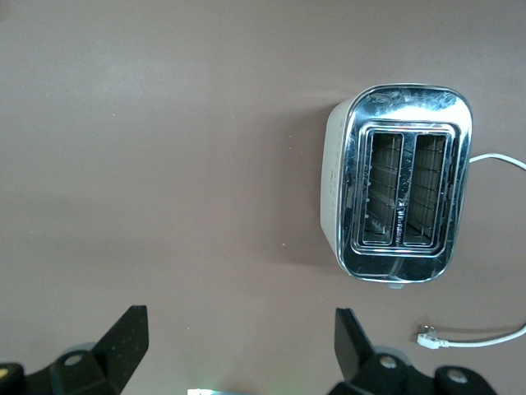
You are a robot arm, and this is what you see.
<question>What's the along-axis gap between the gripper tips and the toaster in centimeters? Answer in a sentence.</question>
<answer>Looking down the gripper's axis, the fingertips are behind the toaster by 23.8 cm.</answer>
<question>Determine if the toaster is positioned left of the end effector.</question>
<answer>no</answer>
